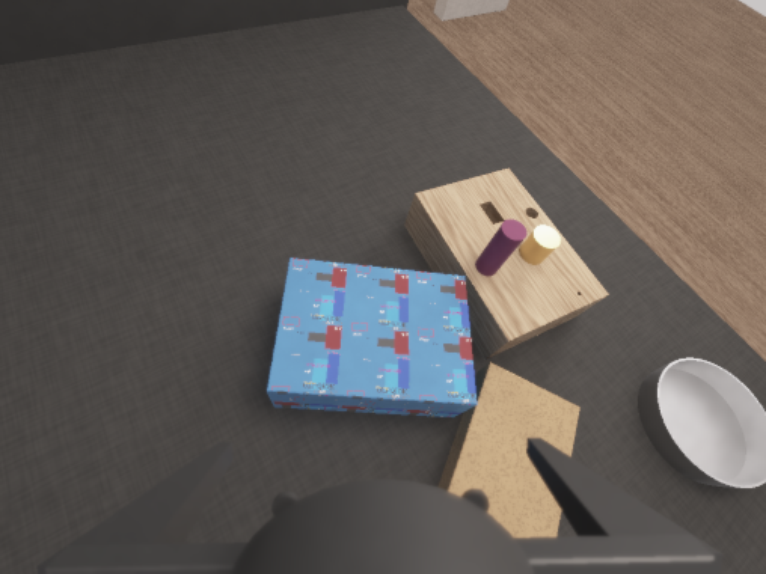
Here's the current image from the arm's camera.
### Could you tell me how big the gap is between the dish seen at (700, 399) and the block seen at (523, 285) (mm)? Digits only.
91

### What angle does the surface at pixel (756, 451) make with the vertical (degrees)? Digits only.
6

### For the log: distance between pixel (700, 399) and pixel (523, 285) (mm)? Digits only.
238

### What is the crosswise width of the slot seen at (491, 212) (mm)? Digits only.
16

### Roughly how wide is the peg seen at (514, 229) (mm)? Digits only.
23

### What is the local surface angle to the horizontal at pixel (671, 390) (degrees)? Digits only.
0

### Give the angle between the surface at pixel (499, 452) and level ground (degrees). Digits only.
0

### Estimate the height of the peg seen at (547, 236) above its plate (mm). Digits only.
31

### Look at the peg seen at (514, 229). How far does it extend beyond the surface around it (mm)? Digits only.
62

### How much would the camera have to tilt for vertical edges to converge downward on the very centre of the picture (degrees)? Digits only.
30

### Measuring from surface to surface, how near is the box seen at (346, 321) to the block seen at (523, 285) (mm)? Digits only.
6

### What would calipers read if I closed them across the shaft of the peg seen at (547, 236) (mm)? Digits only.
28

